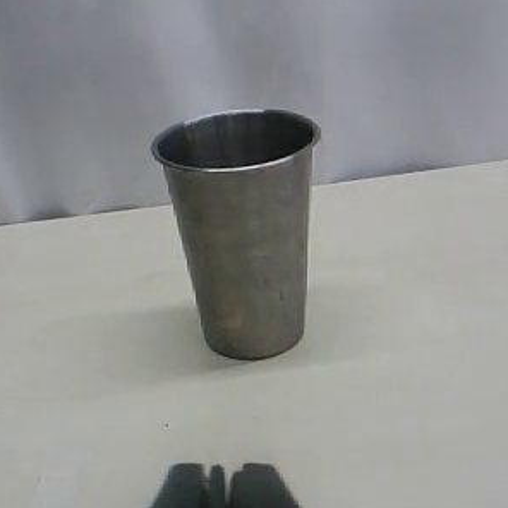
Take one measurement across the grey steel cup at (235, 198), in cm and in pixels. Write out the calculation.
Real size ≈ 13.9 cm
Endpoints: (235, 112), (235, 357)
Apparent size = 357 - 112 = 245 px
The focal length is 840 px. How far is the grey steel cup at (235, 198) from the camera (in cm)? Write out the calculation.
Depth = focal length * real size / apparent size = 840 * 13.9 / 245 = 47.7 cm
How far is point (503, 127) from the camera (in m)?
0.687
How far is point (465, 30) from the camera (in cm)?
64.2
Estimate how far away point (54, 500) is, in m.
0.400
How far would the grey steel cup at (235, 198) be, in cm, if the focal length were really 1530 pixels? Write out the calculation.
Depth = focal length * real size / apparent size = 1530 * 13.9 / 245 = 86.8 cm
